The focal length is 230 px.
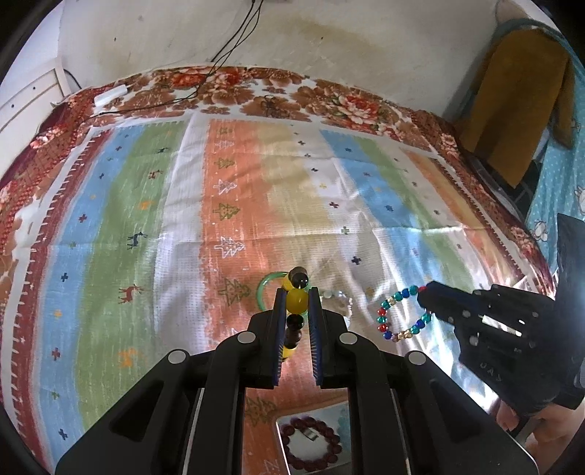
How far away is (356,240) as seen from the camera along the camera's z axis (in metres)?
0.372

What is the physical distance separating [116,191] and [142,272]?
0.632ft

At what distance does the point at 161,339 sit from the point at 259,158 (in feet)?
1.270

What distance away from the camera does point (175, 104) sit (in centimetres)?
53.8

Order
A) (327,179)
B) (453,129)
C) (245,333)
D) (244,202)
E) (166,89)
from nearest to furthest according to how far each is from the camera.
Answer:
(245,333)
(244,202)
(327,179)
(166,89)
(453,129)

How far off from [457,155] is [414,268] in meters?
0.907

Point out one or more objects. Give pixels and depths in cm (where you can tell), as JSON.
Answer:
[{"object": "pale bead bracelet", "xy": [338, 298]}, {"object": "multicolored bead bracelet", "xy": [402, 314]}, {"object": "dark red bracelet", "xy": [311, 448]}, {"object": "striped bedspread", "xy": [154, 204], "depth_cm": 31.5}]

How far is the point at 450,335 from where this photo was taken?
29.7cm

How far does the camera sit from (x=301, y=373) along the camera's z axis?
226 mm

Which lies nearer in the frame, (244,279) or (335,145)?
(244,279)

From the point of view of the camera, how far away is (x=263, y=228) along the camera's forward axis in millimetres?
344

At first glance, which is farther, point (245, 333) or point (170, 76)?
point (170, 76)

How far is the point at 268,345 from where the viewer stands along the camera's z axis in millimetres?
76

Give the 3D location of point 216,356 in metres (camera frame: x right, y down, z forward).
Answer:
(-0.027, 0.039, 0.065)

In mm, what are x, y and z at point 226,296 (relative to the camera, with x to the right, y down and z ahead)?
(-87, 69, 265)

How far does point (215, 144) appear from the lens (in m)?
0.447

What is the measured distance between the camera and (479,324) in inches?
4.22

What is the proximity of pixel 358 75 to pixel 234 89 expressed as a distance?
568 millimetres
